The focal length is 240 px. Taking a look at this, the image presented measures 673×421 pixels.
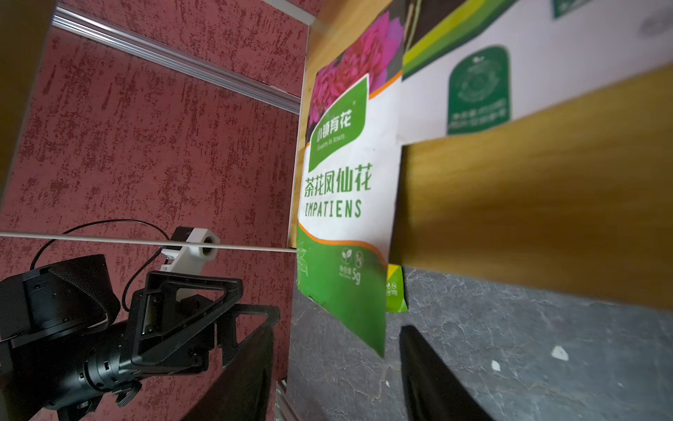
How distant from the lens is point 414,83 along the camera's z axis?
8.6 centimetres

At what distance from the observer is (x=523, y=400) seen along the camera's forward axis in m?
0.177

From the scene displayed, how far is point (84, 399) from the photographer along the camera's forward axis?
0.712ft

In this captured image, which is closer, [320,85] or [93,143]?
[320,85]

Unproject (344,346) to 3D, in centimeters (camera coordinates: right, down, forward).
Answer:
(2.0, 21.0, 37.8)

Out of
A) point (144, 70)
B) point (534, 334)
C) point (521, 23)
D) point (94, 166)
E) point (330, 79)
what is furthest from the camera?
point (144, 70)

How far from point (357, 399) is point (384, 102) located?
1.244 ft

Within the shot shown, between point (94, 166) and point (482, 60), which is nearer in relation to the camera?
point (482, 60)

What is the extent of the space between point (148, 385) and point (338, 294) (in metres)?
0.602

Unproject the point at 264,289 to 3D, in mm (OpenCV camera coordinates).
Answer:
(-177, 203, 618)

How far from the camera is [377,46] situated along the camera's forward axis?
11.2 centimetres

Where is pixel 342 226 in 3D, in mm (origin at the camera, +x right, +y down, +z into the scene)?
(5, 9, 117)

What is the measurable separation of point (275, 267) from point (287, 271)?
3.6 cm

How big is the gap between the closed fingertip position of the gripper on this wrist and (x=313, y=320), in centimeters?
41.9

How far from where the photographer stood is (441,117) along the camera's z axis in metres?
0.075

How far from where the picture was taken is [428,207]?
0.081 meters

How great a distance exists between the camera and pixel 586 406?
5.94 inches

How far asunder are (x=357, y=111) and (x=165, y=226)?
0.573m

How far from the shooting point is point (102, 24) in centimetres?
50.6

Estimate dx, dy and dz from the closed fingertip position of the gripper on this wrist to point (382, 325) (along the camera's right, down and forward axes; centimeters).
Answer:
(1.8, -1.0, -0.8)

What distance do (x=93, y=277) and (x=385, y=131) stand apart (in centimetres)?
31.3

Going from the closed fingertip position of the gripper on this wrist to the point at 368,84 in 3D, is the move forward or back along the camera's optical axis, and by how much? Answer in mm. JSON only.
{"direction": "forward", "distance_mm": 18}

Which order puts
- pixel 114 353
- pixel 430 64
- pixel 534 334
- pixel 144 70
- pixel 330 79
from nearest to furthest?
pixel 430 64
pixel 330 79
pixel 534 334
pixel 114 353
pixel 144 70

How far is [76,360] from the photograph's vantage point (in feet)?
0.698

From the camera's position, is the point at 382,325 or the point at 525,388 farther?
the point at 525,388

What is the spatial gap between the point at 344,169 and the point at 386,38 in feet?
0.189

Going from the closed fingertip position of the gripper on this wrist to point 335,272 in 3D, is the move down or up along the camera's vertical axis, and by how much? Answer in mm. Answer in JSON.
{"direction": "up", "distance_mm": 20}
